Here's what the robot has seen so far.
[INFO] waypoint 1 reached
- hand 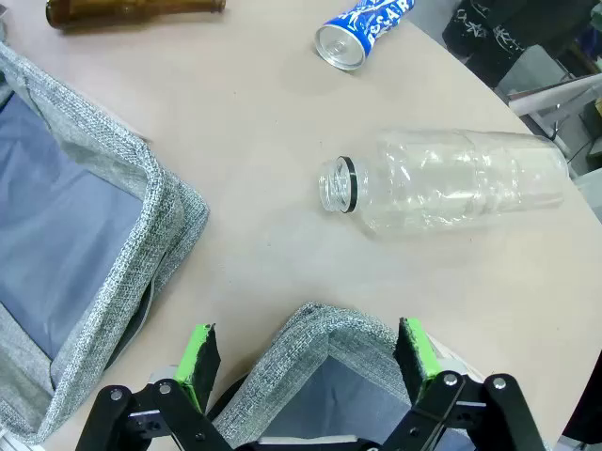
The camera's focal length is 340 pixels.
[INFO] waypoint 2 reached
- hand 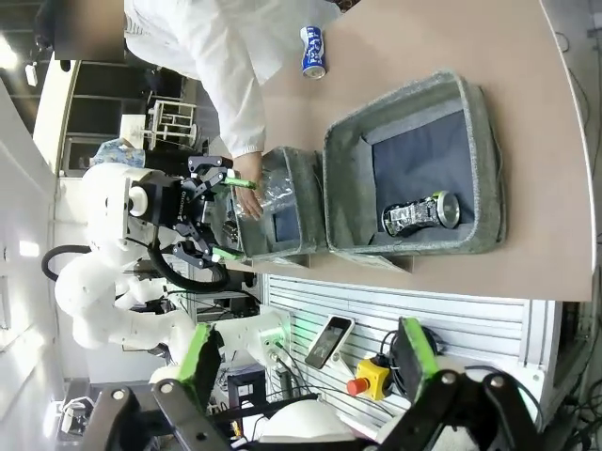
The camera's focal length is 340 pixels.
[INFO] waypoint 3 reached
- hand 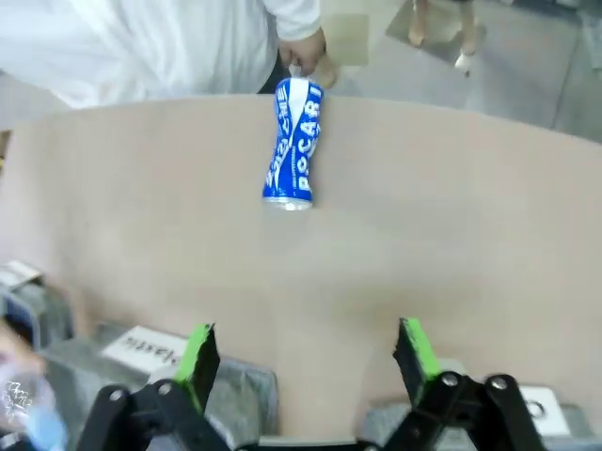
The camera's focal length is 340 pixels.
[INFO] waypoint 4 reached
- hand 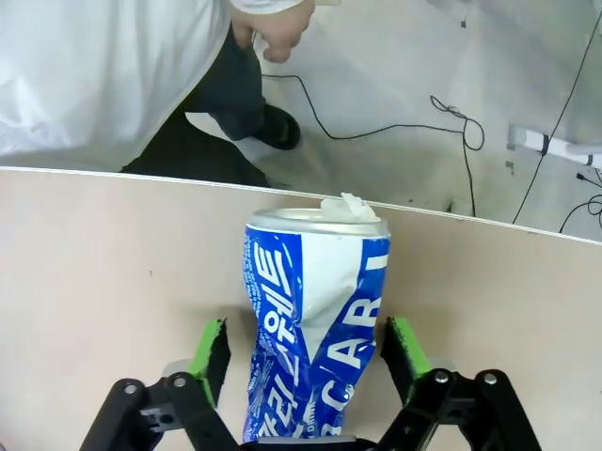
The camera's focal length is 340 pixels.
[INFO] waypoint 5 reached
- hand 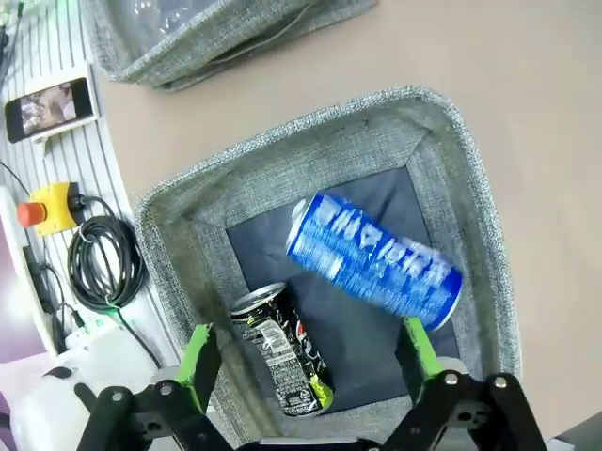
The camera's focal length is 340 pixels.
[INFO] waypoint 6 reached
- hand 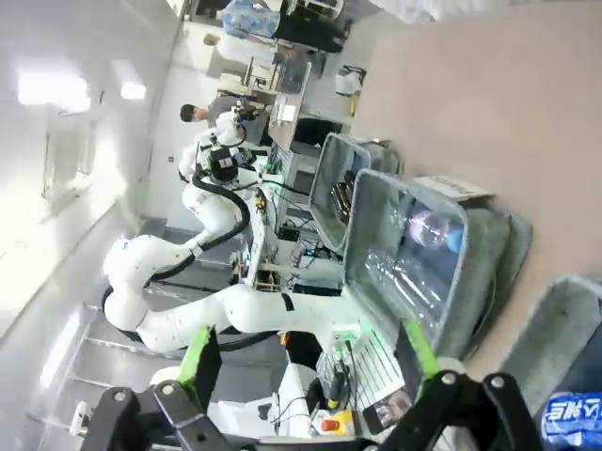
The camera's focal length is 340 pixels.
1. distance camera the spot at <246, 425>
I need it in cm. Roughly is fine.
Approximately 108 centimeters
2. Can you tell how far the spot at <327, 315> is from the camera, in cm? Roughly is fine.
Approximately 94 centimeters
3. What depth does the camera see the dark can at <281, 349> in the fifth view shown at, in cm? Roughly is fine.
Approximately 25 centimeters
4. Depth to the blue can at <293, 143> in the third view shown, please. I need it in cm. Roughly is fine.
Approximately 32 centimeters
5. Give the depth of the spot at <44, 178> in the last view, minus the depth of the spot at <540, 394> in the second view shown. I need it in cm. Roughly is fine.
172 centimeters
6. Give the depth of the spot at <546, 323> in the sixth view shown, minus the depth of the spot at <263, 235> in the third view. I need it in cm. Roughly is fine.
-11 centimeters
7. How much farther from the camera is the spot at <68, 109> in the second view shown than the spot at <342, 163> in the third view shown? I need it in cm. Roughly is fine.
434 centimeters
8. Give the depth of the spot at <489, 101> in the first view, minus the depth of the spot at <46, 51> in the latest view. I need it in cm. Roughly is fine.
-133 centimeters
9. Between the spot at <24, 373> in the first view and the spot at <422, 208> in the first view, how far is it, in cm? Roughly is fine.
Approximately 34 centimeters
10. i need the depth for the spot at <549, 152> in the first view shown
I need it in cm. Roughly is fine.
Approximately 24 centimeters
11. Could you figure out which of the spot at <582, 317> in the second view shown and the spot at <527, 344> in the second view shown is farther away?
The spot at <582, 317> in the second view shown
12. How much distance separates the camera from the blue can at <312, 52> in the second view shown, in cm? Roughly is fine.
Approximately 70 centimeters
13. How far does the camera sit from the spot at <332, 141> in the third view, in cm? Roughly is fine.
Approximately 35 centimeters
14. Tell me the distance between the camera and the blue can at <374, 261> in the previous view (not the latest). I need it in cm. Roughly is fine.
Approximately 22 centimeters
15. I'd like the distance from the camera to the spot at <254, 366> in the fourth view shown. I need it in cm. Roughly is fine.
Approximately 14 centimeters
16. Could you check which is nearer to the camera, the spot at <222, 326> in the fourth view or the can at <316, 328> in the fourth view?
The can at <316, 328> in the fourth view
